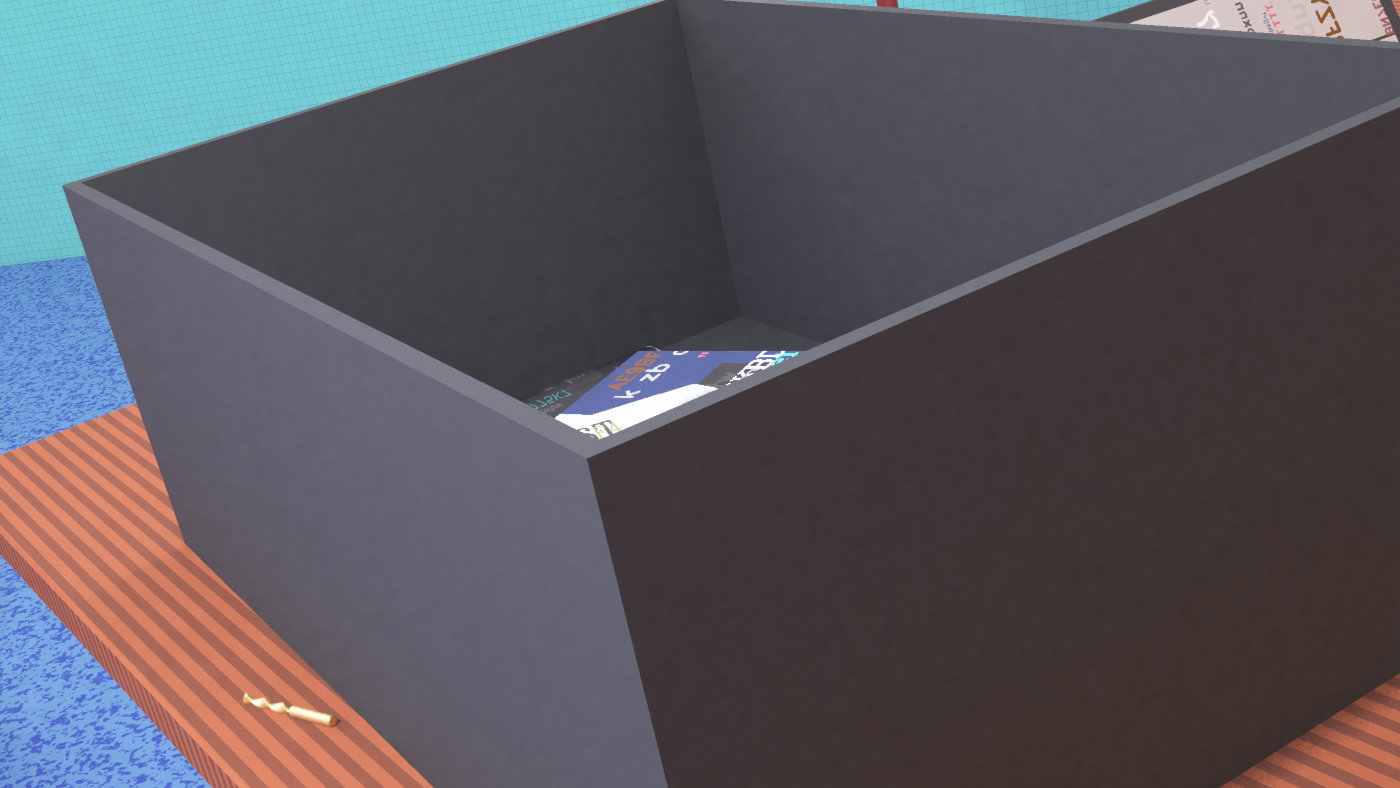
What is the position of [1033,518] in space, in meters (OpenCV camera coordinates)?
(0.106, 0.040, 0.581)

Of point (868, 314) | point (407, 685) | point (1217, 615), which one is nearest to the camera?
point (1217, 615)

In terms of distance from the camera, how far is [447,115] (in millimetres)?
1082

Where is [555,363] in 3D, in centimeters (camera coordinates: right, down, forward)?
(-9.2, -1.9, 115.7)

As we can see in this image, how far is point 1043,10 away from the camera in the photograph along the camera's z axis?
3.688 meters

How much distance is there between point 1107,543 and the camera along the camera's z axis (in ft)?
1.972

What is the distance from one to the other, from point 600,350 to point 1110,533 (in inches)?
24.02

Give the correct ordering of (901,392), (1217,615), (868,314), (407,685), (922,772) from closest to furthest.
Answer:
(901,392), (922,772), (1217,615), (407,685), (868,314)

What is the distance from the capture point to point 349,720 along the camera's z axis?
0.833 m

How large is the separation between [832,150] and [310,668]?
1.375ft

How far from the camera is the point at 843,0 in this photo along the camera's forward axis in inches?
149.12

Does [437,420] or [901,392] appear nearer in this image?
[901,392]

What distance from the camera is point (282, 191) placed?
103.9 cm

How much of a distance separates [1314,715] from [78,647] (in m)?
2.089

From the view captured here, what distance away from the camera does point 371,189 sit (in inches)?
42.01

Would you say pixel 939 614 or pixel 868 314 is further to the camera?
pixel 868 314

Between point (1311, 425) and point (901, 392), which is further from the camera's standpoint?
point (1311, 425)

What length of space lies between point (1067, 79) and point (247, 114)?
365.8cm

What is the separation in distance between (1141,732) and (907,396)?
0.565 ft

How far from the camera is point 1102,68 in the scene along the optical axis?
0.842m

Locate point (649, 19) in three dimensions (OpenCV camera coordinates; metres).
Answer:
(-0.032, -0.234, 1.139)

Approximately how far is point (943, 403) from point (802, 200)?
56.8 cm

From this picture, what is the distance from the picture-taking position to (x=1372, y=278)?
2.109ft
